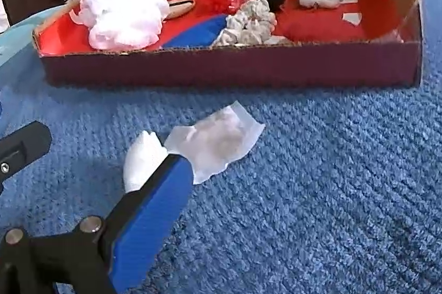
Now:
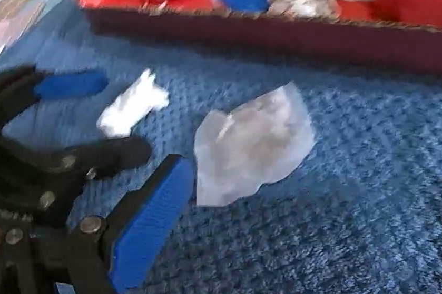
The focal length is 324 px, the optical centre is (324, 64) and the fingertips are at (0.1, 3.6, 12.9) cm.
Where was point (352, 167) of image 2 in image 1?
[293, 147]
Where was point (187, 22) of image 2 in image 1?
[149, 62]
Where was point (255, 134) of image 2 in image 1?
[215, 135]
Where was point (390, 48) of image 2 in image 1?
[307, 70]
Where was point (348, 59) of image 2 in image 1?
[276, 85]
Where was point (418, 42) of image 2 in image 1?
[328, 57]
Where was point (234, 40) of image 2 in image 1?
[184, 79]
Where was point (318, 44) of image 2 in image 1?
[255, 70]
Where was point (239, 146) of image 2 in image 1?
[204, 145]
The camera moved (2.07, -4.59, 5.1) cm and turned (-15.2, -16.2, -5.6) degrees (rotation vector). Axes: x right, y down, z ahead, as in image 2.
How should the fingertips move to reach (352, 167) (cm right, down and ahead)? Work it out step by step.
Match in image 1: (293, 147)
Lens distortion: small
Without the rotation = (293, 147) rotated by (15.2, 16.2, 5.6) degrees = (382, 60)
Shift in y = 60 - 167 = -107 px
Pixels from centre = 60 - 64 = -4 px
Depth = (focal length * move down - pixels from centre * move ahead) / shift = (324 * (-4.59) - (-4) * 5.1) / (-107) = (-1487.16 - (-20.4)) / (-107) = -1466.76 / (-107) = 13.7 cm
Right of the camera: about 1.2 cm
Down from the camera: about 4.6 cm
From the fingertips = (right, down, depth) - fingertips = (1.2, 4.6, 13.7) - (0.1, 3.6, 12.9) = (1.1, 1.0, 0.8) cm
Between the fingers? maybe
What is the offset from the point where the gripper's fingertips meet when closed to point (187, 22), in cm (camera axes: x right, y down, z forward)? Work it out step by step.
Match in image 1: (149, 62)
Lens distortion: too large to triangulate
Depth by eye: about 18.3 cm
Right of the camera: about -8.3 cm
Down from the camera: about -2.5 cm
From the fingertips = (right, down, depth) - fingertips = (-8.3, -2.5, 18.3) - (0.1, 3.6, 12.9) = (-8.4, -6.1, 5.4) cm
Between the fingers? no
